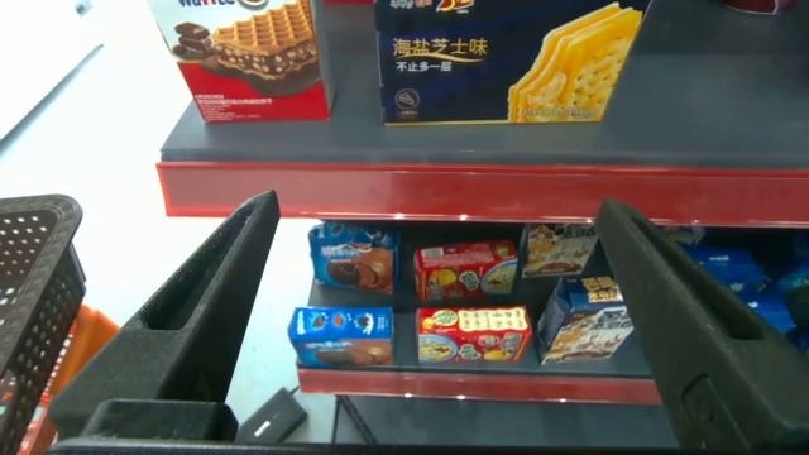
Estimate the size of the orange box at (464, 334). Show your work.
True size ≈ 14.8 cm
Endpoints: (418, 336), (532, 333)
Size in the image = √((532 - 418)² + (336 - 333)²) = 114 px
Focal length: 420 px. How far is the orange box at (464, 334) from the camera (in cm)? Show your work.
Depth = focal length · true size / size in the image = 420 · 14.8 / 114 = 54.5 cm
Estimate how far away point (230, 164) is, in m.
0.289
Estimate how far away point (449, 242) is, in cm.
64.1
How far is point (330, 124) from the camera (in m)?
0.306
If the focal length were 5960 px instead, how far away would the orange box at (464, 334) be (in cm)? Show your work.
Depth = focal length · true size / size in the image = 5960 · 14.8 / 114 = 773.8 cm
